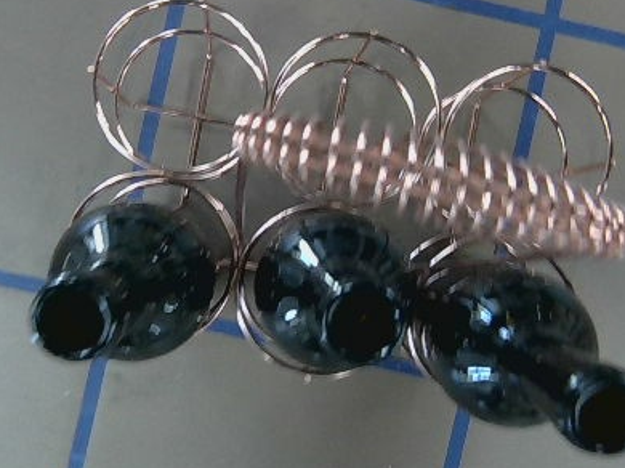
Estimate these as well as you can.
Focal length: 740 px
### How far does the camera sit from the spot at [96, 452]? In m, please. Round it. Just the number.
0.48

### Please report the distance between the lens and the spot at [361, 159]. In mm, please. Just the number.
158

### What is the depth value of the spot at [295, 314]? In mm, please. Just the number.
303

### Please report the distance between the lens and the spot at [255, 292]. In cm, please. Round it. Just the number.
33

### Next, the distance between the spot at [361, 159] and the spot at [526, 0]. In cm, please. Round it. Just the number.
38

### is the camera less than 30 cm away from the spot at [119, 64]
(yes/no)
No

